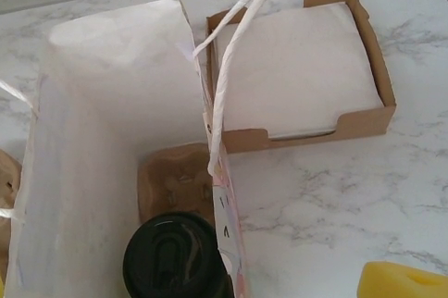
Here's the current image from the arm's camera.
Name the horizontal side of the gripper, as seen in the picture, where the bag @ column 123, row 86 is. left
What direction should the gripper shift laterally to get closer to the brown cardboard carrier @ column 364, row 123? right
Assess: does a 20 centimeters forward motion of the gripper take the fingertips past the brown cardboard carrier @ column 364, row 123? nope
